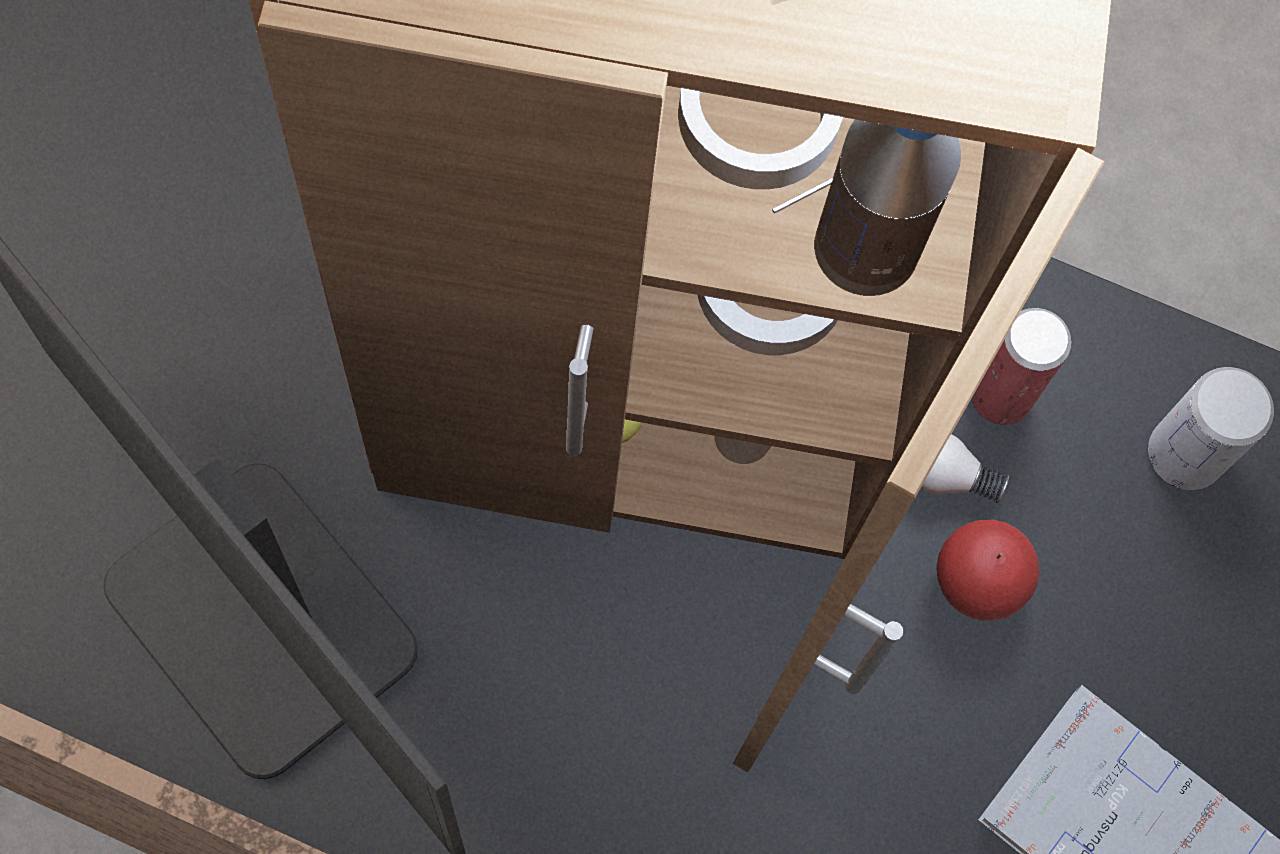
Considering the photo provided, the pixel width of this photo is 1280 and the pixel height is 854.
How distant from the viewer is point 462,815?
1491 mm

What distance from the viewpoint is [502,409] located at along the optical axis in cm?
134.0

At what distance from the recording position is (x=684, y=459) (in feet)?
5.196

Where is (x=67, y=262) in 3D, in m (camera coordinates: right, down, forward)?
(-0.486, -0.140, 1.632)

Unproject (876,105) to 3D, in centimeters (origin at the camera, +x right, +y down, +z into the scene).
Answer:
(11.1, -15.1, 90.5)

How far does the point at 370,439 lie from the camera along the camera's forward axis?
4.766ft

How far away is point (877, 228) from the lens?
1.045 m

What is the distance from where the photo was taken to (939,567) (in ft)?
5.032

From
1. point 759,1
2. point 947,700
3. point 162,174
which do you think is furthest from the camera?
point 162,174

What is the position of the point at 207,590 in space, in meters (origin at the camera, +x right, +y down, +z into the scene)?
(-0.345, 0.130, 1.531)

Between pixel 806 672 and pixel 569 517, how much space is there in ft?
1.369

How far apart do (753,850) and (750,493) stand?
287mm

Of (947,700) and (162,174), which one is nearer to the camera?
(947,700)

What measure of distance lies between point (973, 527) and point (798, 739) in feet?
0.716

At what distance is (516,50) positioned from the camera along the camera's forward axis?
90.5 cm

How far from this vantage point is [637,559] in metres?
1.568

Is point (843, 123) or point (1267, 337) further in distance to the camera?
point (1267, 337)

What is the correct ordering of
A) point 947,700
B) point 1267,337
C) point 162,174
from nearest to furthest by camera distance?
point 947,700, point 162,174, point 1267,337

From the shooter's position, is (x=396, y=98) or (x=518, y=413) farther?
(x=518, y=413)

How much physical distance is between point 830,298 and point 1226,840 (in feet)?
2.112

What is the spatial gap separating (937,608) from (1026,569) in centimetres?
9.1

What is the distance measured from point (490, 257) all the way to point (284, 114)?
167mm

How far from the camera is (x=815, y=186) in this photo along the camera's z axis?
1151 millimetres
